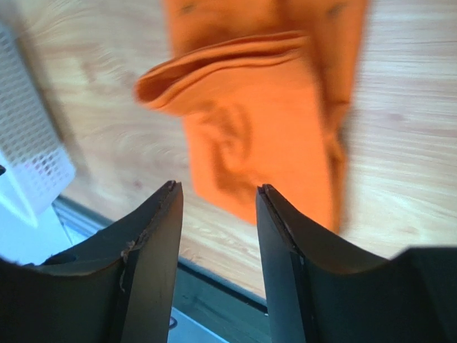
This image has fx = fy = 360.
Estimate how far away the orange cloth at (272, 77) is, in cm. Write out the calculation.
Actual size: about 14.1 cm
Opposite edges: (163, 64), (351, 88)
Size in the image = sqrt((351 - 163)^2 + (88 - 64)^2) = 190 px
Distance = focal length * actual size / size in the image = 360 * 14.1 / 190 = 26.7 cm
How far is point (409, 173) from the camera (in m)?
0.242
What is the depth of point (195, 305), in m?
0.575
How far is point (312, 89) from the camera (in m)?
0.246
